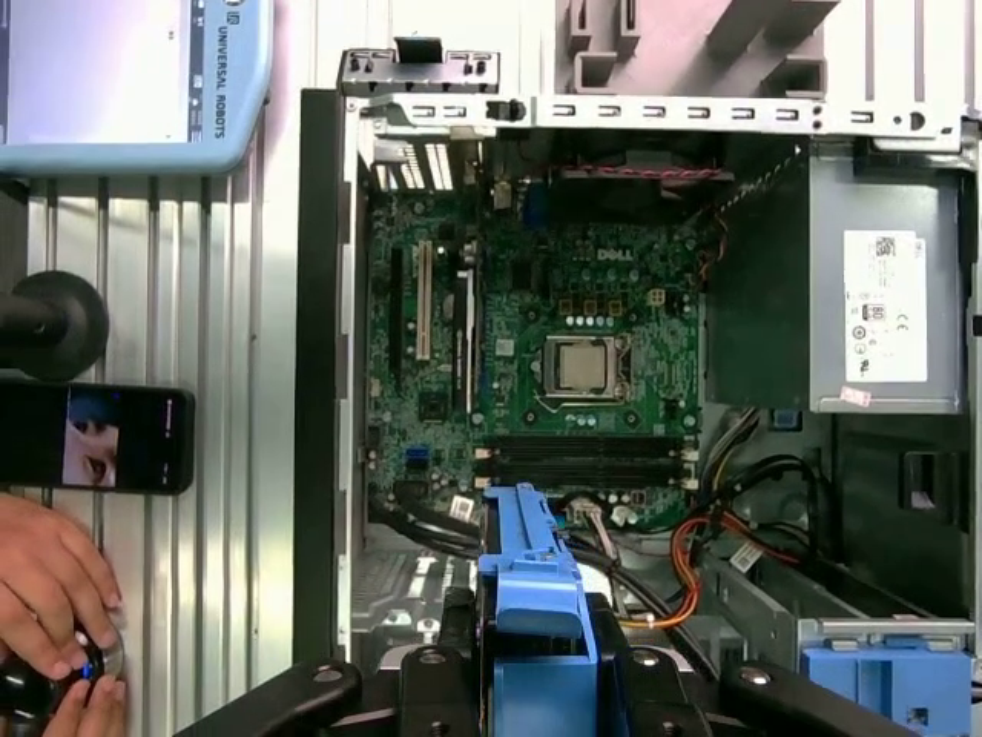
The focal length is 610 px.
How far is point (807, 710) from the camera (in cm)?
9.5
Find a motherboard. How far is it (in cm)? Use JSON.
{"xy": [533, 349], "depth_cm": 44.7}
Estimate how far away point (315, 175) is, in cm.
29.1
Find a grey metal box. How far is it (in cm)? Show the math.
Position in the image: (786, 321)
Opposite edges: (836, 148), (836, 410)
Size in the image = 410 - 148 = 262 px
True size: about 13.5 cm
Distance = focal length * true size / size in the image = 610 * 13.5 / 262 = 31.4 cm
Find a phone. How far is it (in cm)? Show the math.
Position in the image: (69, 436)
Opposite edges: (93, 488), (99, 384)
Size in the image = sqrt((99 - 93)^2 + (488 - 384)^2) = 104 px
True size: about 7.8 cm
Distance = focal length * true size / size in the image = 610 * 7.8 / 104 = 45.8 cm
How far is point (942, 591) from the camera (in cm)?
34.4
